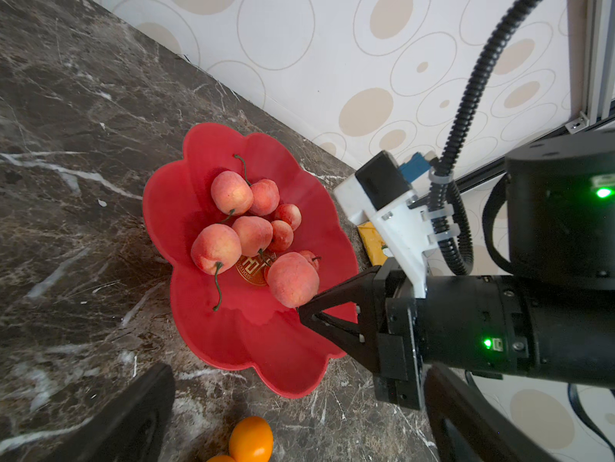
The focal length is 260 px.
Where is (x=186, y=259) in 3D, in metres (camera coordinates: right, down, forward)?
(-0.101, 0.022, 0.211)

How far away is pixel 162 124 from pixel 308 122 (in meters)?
0.28

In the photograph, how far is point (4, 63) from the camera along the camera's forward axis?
0.609 feet

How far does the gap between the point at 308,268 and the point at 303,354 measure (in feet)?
0.30

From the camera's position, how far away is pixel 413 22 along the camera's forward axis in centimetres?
37.8

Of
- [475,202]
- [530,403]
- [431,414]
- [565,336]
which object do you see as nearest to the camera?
[431,414]

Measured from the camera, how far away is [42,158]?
18.2 cm

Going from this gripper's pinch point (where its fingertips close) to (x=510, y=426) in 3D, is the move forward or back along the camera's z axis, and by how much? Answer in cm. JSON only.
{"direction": "back", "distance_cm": 2.7}

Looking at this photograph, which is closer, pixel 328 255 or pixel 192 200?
pixel 192 200

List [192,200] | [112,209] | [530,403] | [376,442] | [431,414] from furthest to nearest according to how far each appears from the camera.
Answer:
[530,403] → [376,442] → [192,200] → [112,209] → [431,414]

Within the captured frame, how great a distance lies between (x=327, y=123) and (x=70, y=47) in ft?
1.24

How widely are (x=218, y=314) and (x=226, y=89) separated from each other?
0.30 metres

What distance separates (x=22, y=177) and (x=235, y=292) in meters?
0.18

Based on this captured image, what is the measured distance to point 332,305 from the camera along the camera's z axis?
0.21 meters

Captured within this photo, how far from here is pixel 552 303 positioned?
0.14m

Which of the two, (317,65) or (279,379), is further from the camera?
(317,65)

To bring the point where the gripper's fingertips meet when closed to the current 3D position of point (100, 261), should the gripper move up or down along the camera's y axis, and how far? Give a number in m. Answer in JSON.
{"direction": "up", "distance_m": 0.030}

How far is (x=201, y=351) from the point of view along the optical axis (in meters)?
0.16

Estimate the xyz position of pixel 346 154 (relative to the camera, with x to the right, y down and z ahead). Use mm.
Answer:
(85, -161, 588)

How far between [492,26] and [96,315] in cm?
59.9

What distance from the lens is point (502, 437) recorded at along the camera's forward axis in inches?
2.53

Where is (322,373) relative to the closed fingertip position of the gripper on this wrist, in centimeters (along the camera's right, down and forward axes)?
(1.7, 6.8, 13.7)

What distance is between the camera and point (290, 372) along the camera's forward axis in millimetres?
222

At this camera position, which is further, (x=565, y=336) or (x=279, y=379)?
(x=279, y=379)

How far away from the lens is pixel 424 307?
6.67 inches

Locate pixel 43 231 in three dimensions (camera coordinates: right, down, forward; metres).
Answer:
(-0.179, 0.000, 0.167)

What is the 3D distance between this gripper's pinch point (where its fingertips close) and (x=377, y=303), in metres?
0.10
